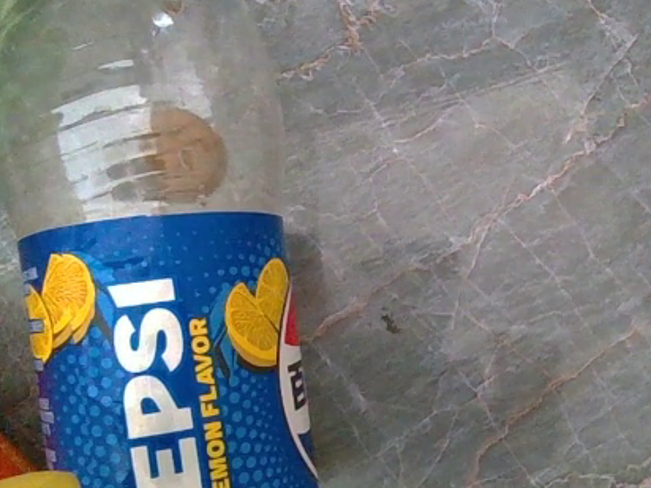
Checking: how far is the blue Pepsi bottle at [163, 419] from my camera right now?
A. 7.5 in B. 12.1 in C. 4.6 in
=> C
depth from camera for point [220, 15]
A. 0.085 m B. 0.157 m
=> B
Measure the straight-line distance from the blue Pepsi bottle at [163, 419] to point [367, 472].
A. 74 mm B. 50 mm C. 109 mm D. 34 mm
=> A
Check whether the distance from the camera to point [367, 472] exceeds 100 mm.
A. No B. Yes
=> B
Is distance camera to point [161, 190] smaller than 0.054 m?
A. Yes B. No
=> B
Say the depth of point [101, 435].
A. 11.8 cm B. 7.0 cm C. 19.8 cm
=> A
